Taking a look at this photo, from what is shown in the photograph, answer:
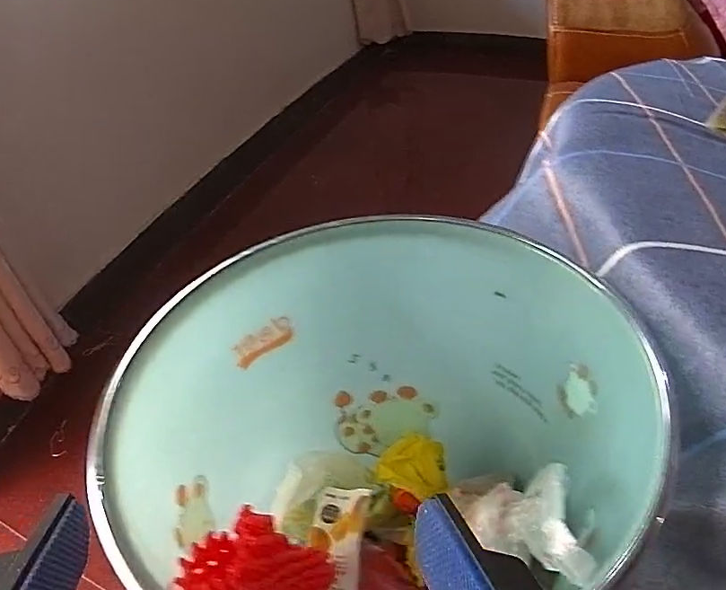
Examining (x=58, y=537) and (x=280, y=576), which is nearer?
(x=58, y=537)

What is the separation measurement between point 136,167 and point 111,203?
0.391 ft

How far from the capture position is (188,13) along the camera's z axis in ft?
4.360

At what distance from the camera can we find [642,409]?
189 mm

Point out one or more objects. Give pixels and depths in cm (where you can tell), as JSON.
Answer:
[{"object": "clear plastic bag", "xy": [529, 517]}, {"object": "pale green bin", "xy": [520, 347], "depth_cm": 28.3}, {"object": "yellow wrapper", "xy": [413, 463], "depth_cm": 33.1}]

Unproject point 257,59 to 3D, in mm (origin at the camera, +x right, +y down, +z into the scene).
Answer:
(-311, -772, 1670)

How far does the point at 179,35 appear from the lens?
1.319 meters

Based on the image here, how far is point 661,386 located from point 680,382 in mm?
22

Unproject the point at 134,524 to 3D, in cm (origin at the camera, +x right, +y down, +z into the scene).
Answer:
(-7.7, 7.9, 16.6)

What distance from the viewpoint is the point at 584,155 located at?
0.988ft

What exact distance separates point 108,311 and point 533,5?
2.275m

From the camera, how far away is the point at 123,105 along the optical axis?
1178mm

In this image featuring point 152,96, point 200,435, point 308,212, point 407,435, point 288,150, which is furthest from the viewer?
point 288,150

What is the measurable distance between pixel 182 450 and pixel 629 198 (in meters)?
0.257

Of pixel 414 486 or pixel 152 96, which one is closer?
pixel 414 486

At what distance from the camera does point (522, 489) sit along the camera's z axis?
312 mm

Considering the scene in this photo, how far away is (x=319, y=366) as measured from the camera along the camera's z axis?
1.060 ft

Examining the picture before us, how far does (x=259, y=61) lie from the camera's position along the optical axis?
66.66 inches
